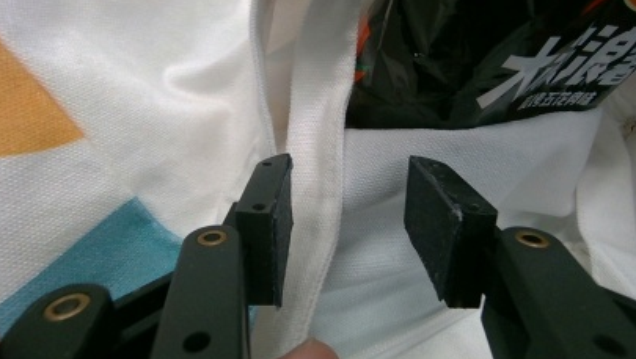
From the camera, how far is the white strap @ <318, 140>, in cm? -> That's 10.9 cm.
How far back from the lens is pixel <471, 97>, in cm? -> It's roughly 12.5 cm from the lens.
Where along the depth axis is pixel <467, 35>, counting from the camera, in cm? -> About 11.0 cm.
Range to the snack bag @ <492, 55>, in cm? -> It's about 11.4 cm away.
Of pixel <517, 171> and pixel <338, 97>, is the latter farther from the camera? Write 1 for yes and 0 for no. -> 0
depth from camera for pixel <302, 328>
In cm, please. -> 9.6 cm from the camera.
